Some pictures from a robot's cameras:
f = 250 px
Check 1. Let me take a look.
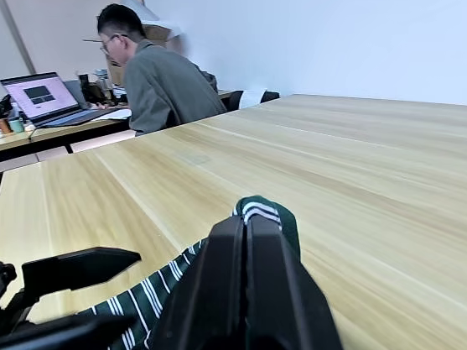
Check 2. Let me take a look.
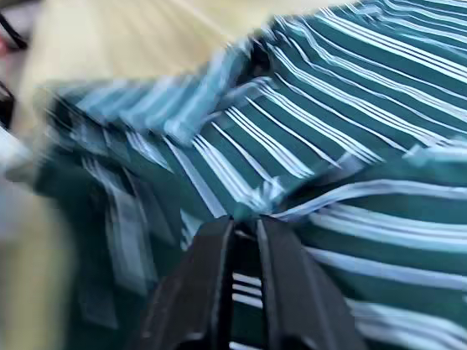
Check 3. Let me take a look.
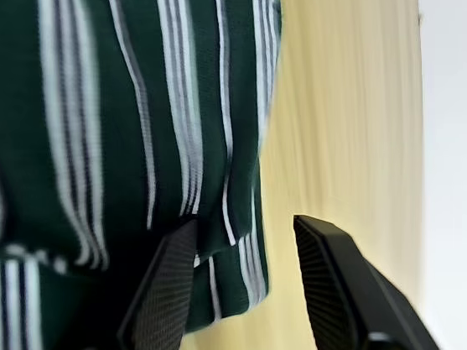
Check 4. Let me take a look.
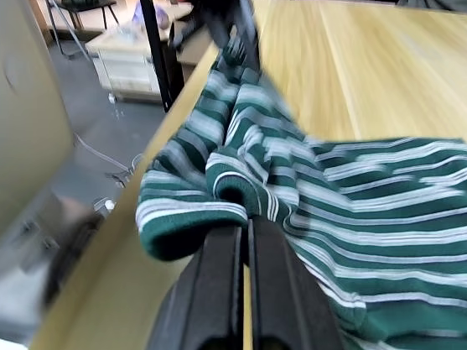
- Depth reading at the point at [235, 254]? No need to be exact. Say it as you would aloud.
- three inches
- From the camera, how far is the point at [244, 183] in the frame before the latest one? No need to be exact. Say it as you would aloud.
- four inches
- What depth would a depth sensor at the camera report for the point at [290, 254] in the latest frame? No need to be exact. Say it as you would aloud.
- three inches
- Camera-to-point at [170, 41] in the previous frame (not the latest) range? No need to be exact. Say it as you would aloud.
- four inches
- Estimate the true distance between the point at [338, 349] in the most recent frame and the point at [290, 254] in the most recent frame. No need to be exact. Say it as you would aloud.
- one inch
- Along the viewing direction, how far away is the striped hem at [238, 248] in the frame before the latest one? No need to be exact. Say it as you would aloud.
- four inches
